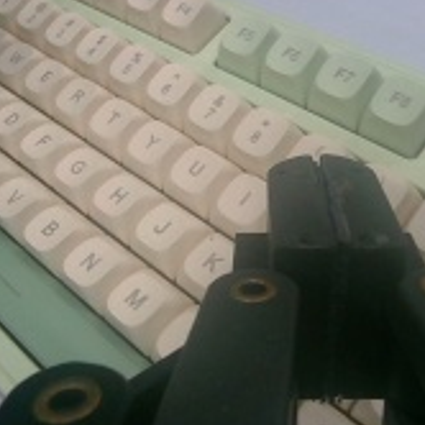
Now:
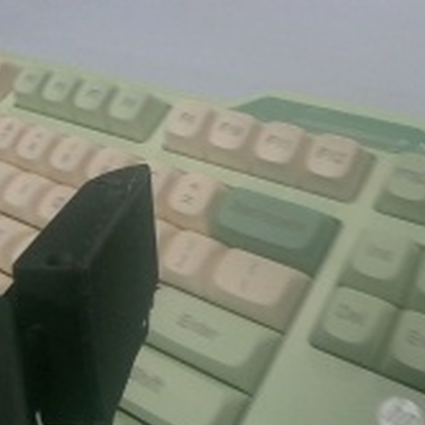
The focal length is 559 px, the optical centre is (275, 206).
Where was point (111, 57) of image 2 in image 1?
[309, 6]
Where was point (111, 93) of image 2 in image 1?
[371, 80]
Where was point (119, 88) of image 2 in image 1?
[380, 74]
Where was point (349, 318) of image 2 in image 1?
out of view
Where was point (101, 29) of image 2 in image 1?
out of view
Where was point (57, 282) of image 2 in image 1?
on the gripper
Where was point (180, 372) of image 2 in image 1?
out of view
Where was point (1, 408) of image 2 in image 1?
on the gripper
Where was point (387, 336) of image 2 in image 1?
out of view
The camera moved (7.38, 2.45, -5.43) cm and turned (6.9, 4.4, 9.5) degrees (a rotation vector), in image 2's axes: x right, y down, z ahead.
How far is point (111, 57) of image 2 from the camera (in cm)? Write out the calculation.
Match in image 1: (309, 6)
Lens distortion: small
Corrected for the turn = (309, 6) rotated by (-6.9, -4.4, -9.5) degrees = (239, 80)
Shift in x = 239 - 111 = 128 px
Pixels from centre = 239 - 275 = -36 px
Depth = (focal length · move right - pixels from centre · move ahead) / shift = (559 · 7.38 - (-36) · (-5.43)) / 128 = (4125.42 - 195.48) / 128 = 3929.94 / 128 = 30.7 cm
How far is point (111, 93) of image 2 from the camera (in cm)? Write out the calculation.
Match in image 1: (371, 80)
Lens distortion: small
Corrected for the turn = (371, 80) rotated by (-6.9, -4.4, -9.5) degrees = (310, 140)
Shift in x = 310 - 111 = 199 px
Pixels from centre = 310 - 275 = 35 px
Depth = (focal length · move right - pixels from centre · move ahead) / shift = (559 · 7.38 - 35 · (-5.43)) / 199 = (4125.42 - (-190.05)) / 199 = 4315.47 / 199 = 21.7 cm
